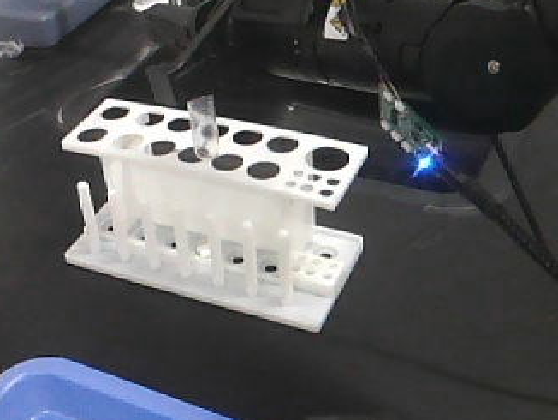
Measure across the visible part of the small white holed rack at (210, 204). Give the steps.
Physical size ≈ 13.7 cm
Edges: (190, 297), (229, 118)
Size in the image = √((229 - 190)² + (297 - 118)²) = 183 px
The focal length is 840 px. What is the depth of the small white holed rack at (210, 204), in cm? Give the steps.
Distance = focal length × physical size / size in the image = 840 × 13.7 / 183 = 62.9 cm
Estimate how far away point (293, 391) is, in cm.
55.5
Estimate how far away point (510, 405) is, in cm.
53.3
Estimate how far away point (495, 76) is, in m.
0.372
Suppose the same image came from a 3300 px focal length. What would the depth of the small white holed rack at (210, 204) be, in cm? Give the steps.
Distance = focal length × physical size / size in the image = 3300 × 13.7 / 183 = 247.0 cm
